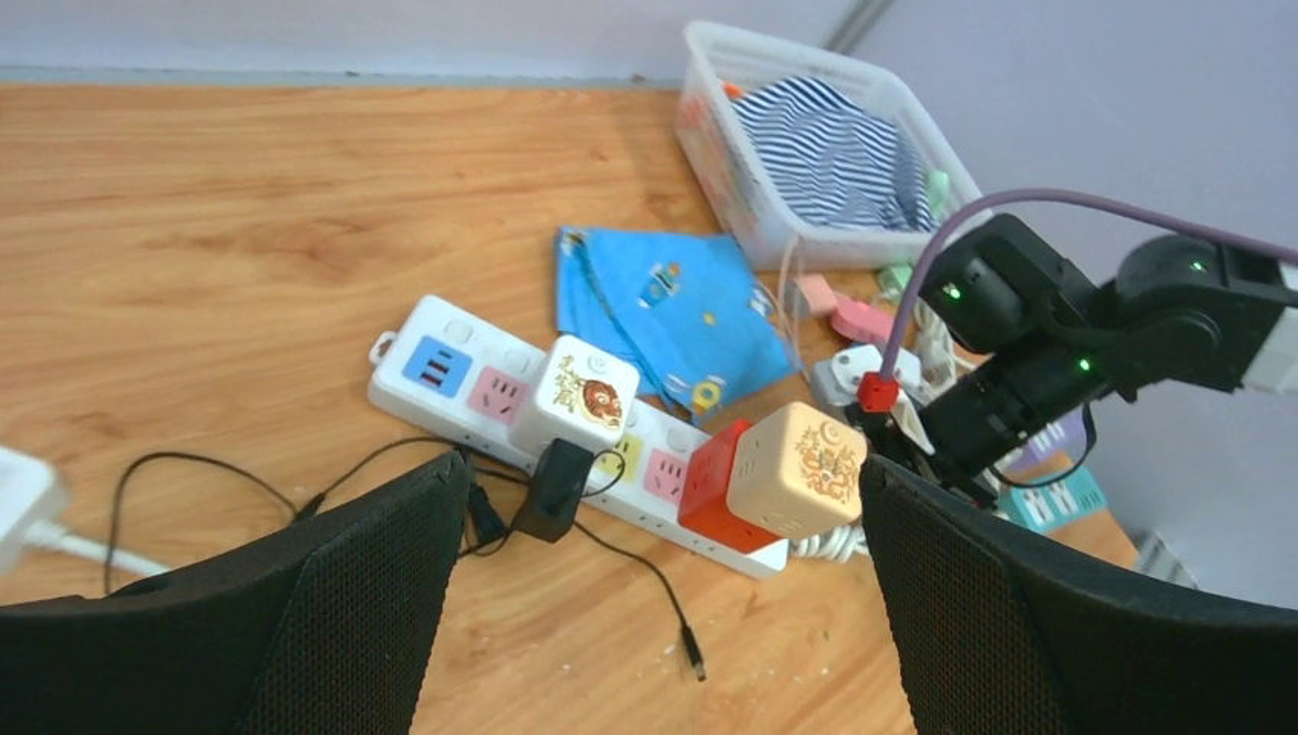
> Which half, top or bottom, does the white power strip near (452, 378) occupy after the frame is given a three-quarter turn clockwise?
bottom
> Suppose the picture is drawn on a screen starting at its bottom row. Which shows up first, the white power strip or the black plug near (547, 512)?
the black plug
